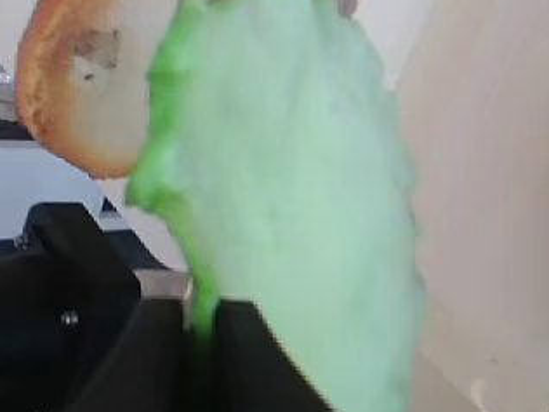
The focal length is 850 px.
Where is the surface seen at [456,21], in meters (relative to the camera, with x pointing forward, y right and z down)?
(0.268, 0.056, -0.057)

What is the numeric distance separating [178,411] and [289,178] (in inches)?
2.14

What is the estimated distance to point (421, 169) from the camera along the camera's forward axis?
0.918ft

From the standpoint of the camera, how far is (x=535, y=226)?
0.817ft

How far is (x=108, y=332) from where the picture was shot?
443 mm

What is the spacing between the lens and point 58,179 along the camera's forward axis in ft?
3.459

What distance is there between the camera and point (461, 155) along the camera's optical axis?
0.268m

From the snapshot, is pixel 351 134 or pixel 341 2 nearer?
pixel 351 134

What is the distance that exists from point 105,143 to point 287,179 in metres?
0.175

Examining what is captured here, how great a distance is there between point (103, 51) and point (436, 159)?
11.8 cm

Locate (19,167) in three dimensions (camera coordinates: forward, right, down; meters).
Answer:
(1.013, -0.311, -0.047)

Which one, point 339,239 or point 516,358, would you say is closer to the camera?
point 339,239

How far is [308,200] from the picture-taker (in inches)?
5.89

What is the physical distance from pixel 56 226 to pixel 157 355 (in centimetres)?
38.6

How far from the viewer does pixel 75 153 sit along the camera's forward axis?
303 millimetres

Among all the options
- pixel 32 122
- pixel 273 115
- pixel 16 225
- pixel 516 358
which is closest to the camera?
pixel 273 115

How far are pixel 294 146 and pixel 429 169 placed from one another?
0.138 m

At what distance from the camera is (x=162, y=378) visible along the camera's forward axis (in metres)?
0.094

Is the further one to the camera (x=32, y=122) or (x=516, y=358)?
(x=32, y=122)

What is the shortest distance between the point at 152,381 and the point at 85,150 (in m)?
0.222

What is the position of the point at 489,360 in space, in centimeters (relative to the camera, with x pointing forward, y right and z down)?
(26.2, 6.3, 4.6)

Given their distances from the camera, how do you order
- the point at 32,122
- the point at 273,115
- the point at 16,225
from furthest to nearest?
the point at 16,225
the point at 32,122
the point at 273,115

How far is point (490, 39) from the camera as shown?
258 millimetres
